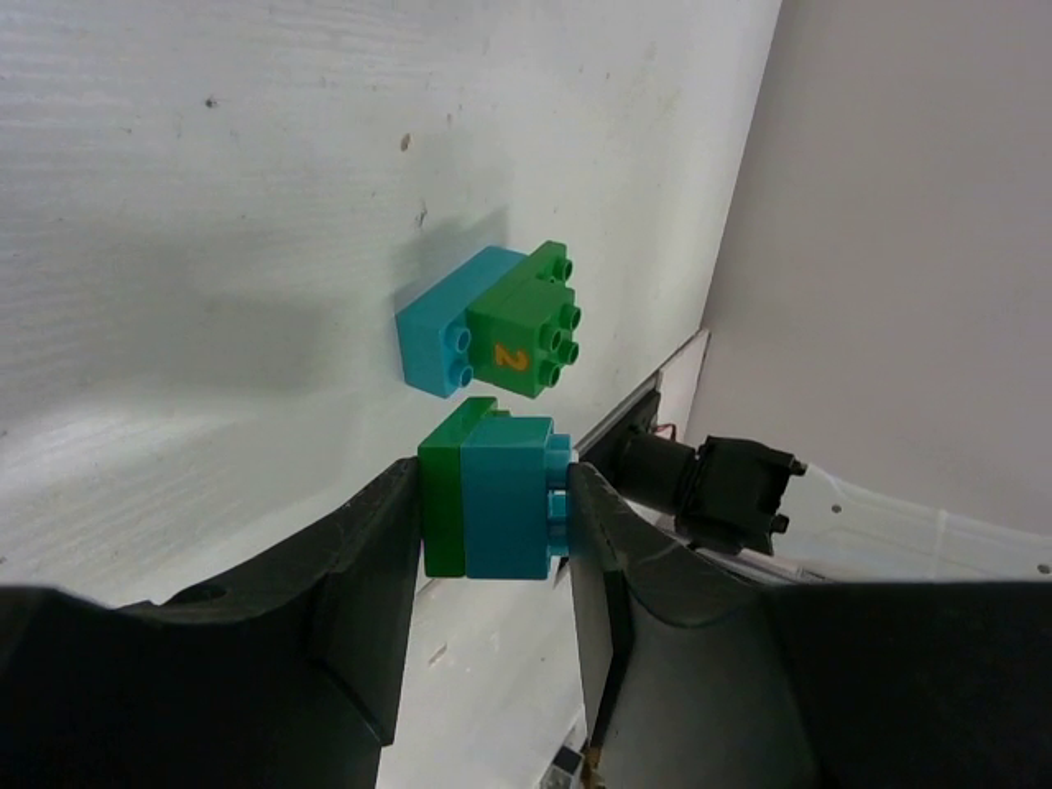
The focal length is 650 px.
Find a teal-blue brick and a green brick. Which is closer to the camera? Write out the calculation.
Teal-blue brick: at (433, 324), depth ≈ 22.3 cm
Green brick: at (439, 451), depth ≈ 14.1 cm
Depths: 14.1 < 22.3
Answer: green brick
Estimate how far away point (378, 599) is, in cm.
9.7
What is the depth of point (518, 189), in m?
0.28
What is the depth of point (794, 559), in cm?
46.6
